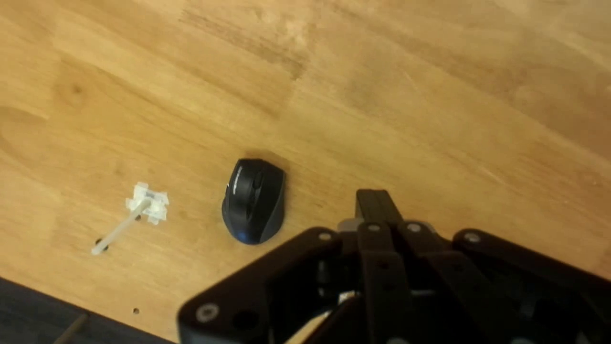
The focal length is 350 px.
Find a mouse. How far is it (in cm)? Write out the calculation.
Location: (253, 201)
Opposite edges: (252, 244), (255, 158)
Span in pixels = sqrt((255 - 252)^2 + (244 - 158)^2) = 86 px
Actual span ≈ 10.1 cm
Distance = focal length * actual span / span in pixels = 350 * 10.1 / 86 = 41.1 cm
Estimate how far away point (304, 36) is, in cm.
35.9
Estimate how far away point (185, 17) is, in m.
0.354
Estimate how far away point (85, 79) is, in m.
0.373
